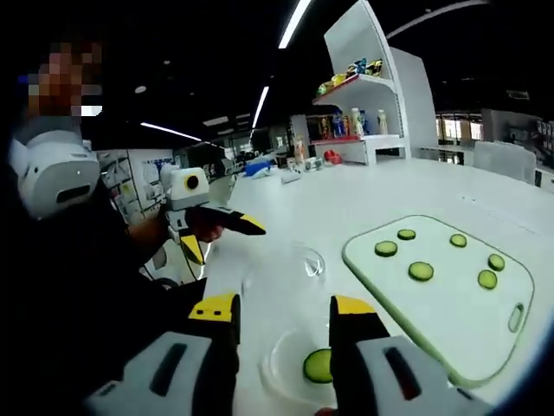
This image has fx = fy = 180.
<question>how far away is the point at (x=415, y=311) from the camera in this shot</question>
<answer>12.0 centimeters.</answer>
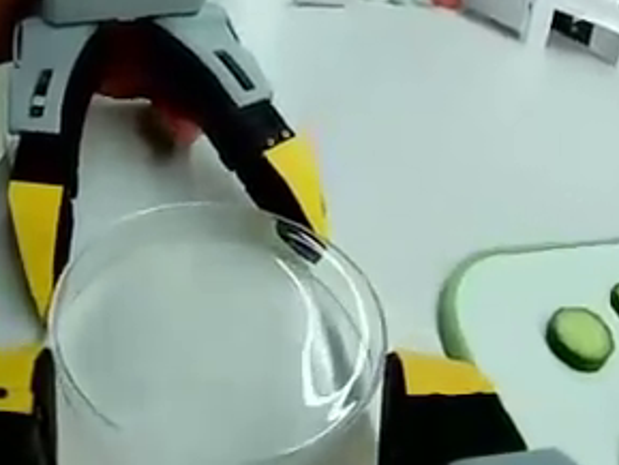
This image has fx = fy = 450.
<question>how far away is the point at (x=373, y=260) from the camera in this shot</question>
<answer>19.6 centimeters.</answer>
